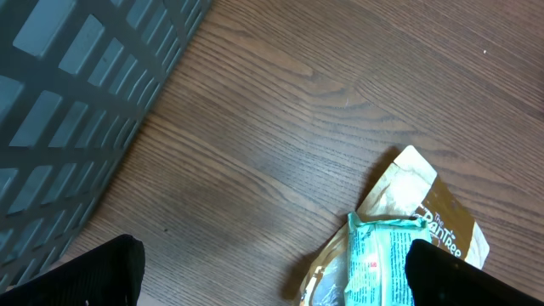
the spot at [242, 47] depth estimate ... 28.8 centimetres.
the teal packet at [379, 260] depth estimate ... 25.0 centimetres.
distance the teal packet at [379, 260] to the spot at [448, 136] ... 16.2 centimetres.
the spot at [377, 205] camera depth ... 27.3 centimetres.
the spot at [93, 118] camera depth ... 17.1 centimetres.
